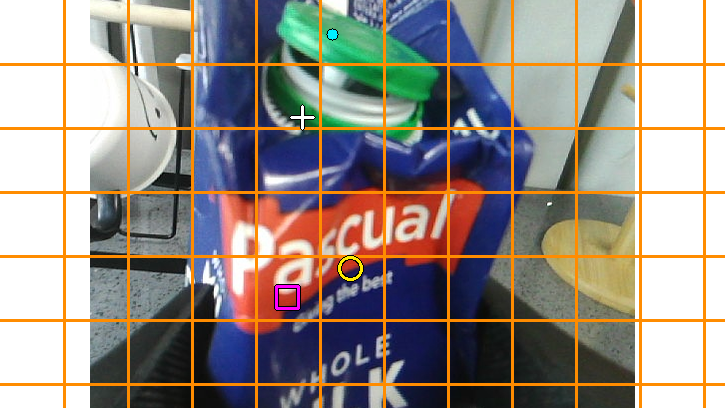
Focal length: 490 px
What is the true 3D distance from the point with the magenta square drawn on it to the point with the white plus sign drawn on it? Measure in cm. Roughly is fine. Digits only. 3
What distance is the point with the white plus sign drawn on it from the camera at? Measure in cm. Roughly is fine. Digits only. 8
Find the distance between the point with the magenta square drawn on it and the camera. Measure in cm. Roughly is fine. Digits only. 7
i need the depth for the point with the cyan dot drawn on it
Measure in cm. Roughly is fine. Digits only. 8
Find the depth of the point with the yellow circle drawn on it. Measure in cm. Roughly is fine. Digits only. 8
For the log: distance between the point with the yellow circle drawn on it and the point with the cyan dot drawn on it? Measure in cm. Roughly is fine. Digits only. 4
